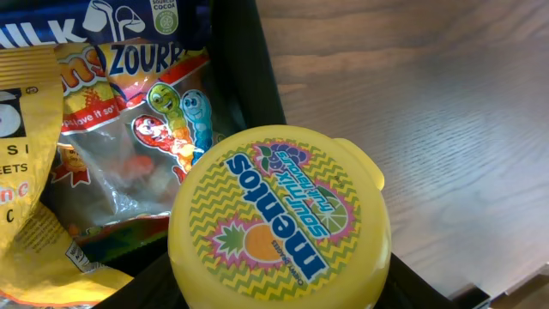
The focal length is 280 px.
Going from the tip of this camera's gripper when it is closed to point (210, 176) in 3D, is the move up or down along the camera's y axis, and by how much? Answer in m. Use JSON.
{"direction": "up", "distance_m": 0.028}

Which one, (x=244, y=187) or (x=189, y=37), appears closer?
(x=244, y=187)

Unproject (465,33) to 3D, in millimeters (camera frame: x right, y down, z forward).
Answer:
(178, -114, 260)

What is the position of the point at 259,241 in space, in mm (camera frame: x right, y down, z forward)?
(-4, 19, 61)

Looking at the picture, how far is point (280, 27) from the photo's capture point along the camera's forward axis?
190 millimetres

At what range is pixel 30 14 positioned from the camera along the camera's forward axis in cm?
9.0

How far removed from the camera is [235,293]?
56 millimetres

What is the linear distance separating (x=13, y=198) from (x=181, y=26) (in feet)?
0.294

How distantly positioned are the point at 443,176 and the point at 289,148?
1.003 feet

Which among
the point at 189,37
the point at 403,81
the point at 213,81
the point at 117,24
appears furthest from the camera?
the point at 403,81

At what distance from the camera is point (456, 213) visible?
13.93 inches

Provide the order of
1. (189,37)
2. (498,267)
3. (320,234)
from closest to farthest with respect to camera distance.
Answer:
1. (320,234)
2. (189,37)
3. (498,267)

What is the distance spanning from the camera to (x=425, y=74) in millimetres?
256

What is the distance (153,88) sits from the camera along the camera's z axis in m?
0.144

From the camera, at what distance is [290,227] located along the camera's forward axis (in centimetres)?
6.3

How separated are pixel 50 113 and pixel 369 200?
0.392 feet

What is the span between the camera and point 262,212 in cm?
6.5

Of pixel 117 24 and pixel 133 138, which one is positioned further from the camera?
pixel 133 138

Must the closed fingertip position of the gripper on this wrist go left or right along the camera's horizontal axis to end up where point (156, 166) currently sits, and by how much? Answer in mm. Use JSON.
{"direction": "left", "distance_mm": 64}

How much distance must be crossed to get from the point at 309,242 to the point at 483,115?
343 mm

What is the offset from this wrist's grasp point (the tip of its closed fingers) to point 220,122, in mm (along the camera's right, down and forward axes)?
(-33, -53, 73)

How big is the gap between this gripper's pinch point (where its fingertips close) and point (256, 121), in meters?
0.087

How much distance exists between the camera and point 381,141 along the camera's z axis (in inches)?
10.29

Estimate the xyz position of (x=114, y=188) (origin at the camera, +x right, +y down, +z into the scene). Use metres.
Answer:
(-0.078, 0.016, 0.133)

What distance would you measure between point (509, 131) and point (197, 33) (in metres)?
0.390

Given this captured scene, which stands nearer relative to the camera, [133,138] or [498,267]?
[133,138]

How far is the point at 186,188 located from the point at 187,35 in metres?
0.084
